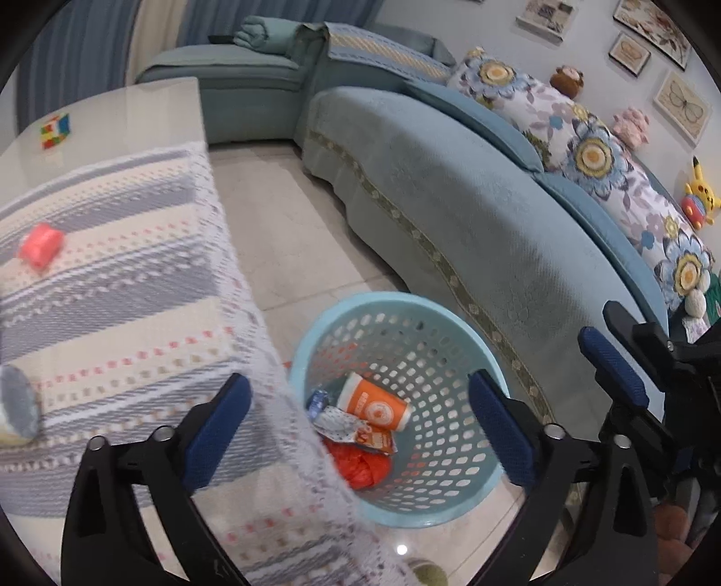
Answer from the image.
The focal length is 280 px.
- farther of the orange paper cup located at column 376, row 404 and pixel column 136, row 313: orange paper cup located at column 376, row 404
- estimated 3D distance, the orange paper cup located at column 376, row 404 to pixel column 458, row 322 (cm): 18.5
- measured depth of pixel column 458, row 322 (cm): 35.0
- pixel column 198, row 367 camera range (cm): 14.9
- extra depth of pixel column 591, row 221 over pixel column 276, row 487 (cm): 46.7
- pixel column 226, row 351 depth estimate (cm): 16.2
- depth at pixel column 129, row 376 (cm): 12.5
